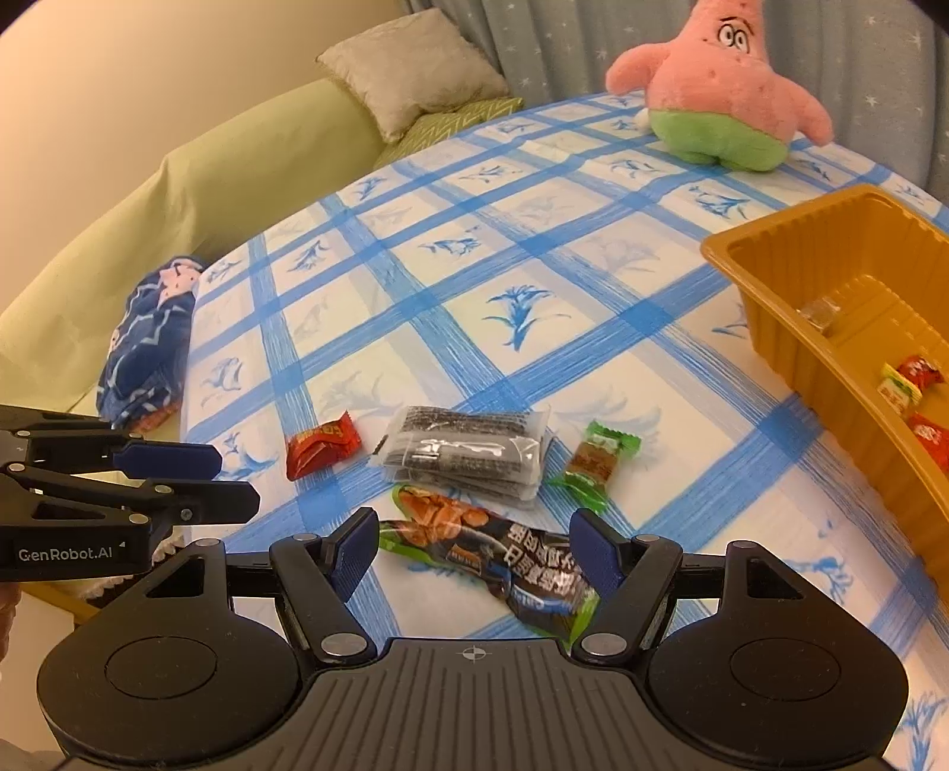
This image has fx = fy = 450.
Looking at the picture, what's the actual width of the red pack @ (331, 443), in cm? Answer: 2.3 centimeters.
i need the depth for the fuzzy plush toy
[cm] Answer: 29.4 centimeters.
